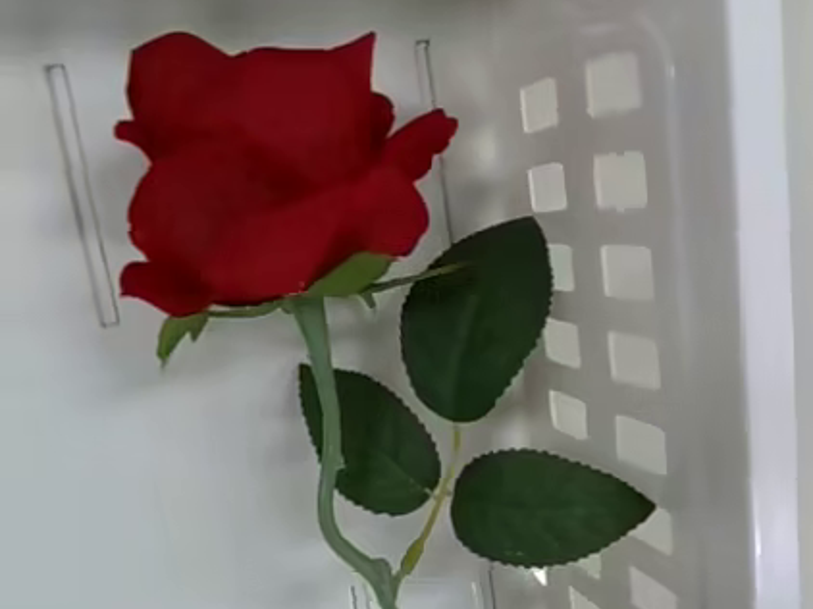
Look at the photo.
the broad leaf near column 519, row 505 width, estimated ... 0.031m
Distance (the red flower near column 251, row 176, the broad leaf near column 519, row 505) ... 0.115m
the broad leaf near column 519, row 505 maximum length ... 0.051m
